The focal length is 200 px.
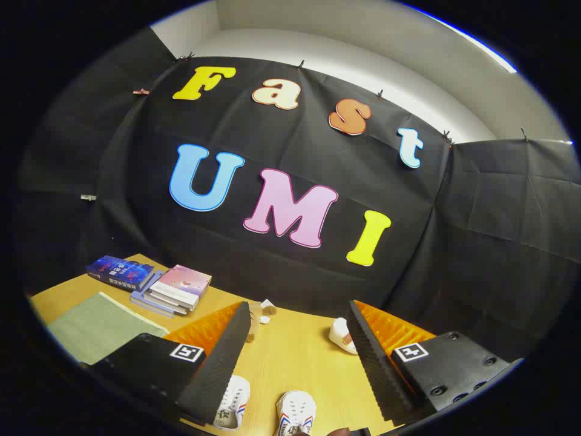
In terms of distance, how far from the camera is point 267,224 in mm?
881

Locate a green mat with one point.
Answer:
[98, 327]

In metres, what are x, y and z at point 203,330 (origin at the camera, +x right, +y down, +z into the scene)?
(-0.053, 0.075, 0.091)

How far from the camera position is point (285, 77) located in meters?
0.83

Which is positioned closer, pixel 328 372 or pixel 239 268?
pixel 328 372

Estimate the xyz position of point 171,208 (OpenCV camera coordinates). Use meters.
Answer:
(-0.599, -0.063, 0.872)

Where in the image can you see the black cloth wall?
(298, 266)

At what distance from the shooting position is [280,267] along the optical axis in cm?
89.6

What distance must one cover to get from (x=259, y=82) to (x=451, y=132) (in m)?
1.33

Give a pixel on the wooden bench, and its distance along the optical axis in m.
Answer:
[298, 357], 0.468 m

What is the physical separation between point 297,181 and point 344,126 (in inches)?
16.45

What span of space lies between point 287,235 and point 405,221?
24.75 inches

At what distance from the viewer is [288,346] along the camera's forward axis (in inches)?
20.63

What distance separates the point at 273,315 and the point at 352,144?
0.97 meters

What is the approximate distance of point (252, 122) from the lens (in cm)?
84.6

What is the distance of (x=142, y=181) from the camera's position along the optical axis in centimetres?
86.0

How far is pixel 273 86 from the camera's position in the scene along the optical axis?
33.06 inches

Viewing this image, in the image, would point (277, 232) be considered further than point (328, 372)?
Yes

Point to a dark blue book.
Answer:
(119,272)

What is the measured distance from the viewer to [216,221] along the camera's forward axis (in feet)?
2.87
